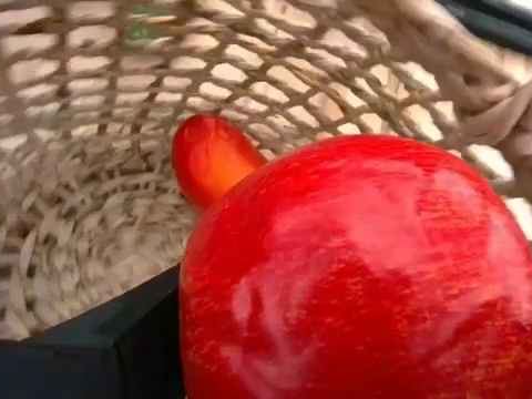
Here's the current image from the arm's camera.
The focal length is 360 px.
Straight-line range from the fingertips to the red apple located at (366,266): 0.049 m.
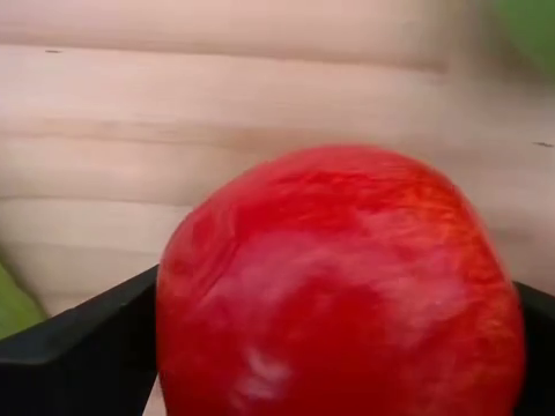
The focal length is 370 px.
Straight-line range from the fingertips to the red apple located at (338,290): 0.048 m.
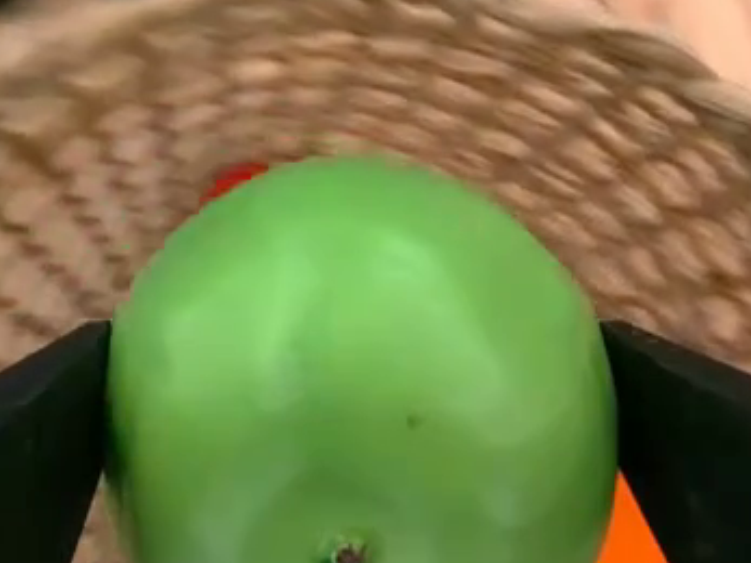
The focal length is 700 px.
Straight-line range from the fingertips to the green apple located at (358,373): 0.032 m.
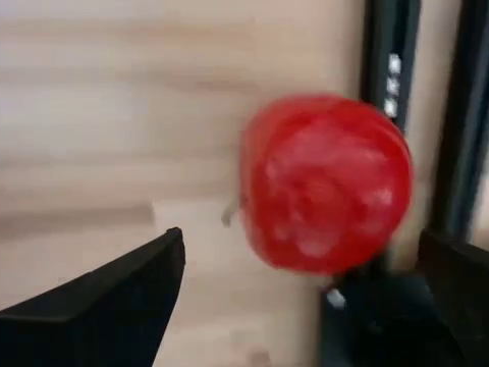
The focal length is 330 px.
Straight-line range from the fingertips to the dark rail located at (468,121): 0.131 m.
